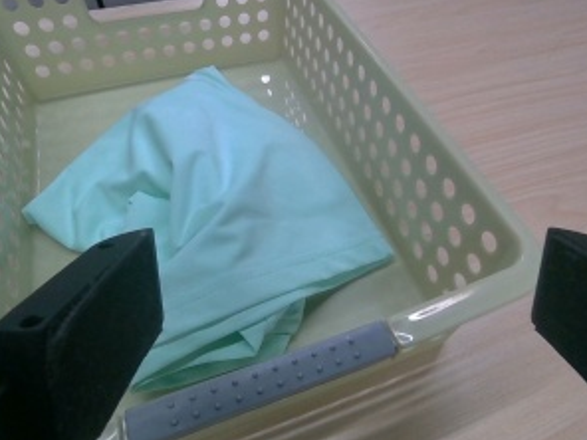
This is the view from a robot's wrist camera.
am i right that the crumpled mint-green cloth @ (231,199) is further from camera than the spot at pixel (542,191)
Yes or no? no
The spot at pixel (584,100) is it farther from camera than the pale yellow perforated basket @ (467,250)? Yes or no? yes
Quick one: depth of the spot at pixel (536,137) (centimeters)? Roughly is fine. about 31cm
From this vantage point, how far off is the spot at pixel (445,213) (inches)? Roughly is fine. about 8in
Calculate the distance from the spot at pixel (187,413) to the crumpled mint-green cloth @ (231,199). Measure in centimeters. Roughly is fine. about 11cm
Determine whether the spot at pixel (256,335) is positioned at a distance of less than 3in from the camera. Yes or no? no
